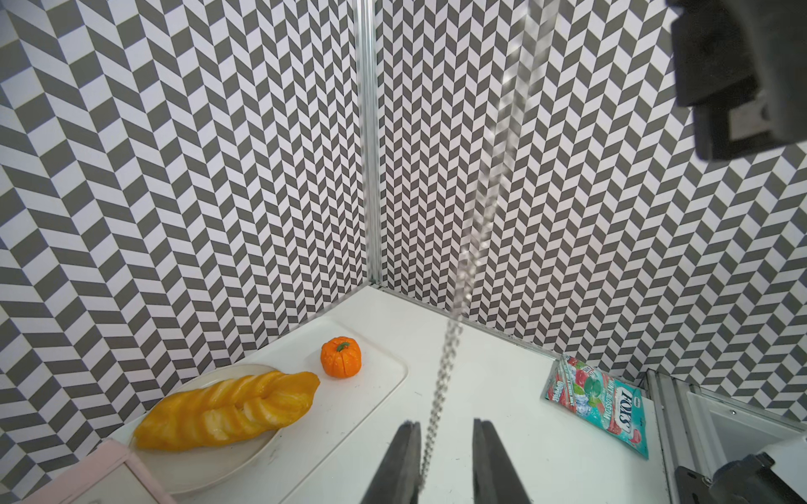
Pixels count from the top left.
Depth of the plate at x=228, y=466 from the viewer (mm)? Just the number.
385
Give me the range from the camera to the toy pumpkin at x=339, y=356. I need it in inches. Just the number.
19.7
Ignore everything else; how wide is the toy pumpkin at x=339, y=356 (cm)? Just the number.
7.2
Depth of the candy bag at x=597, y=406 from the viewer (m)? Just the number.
0.491
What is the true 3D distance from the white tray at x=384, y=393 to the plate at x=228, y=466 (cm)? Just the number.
23.4
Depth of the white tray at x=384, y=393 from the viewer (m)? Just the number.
0.499
